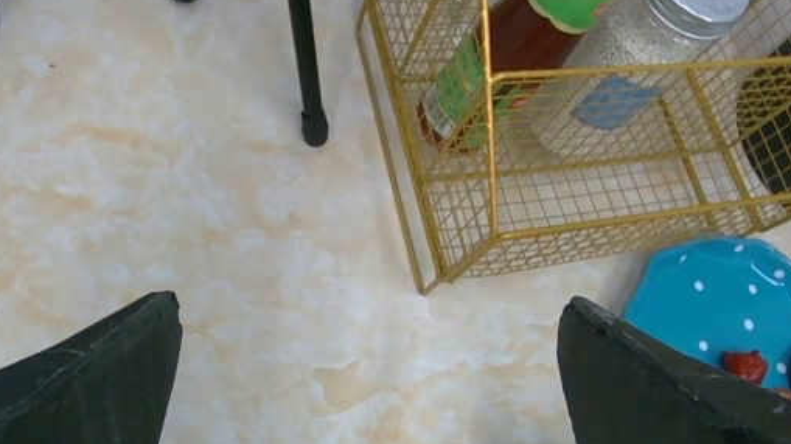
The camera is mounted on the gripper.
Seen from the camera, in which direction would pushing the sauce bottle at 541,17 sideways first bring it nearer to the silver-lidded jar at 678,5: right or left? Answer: Right.
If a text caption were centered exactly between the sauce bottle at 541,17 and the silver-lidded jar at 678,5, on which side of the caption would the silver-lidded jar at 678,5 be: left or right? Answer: Right.
